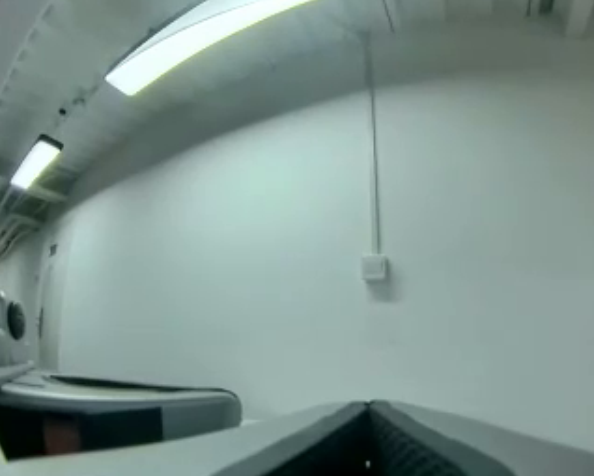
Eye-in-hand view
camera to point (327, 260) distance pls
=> Around 110 cm
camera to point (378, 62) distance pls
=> Around 126 cm
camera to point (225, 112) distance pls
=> Around 175 cm
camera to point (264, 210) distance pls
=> Around 134 cm
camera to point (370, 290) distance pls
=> Around 98 cm
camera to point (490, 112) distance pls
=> Around 91 cm
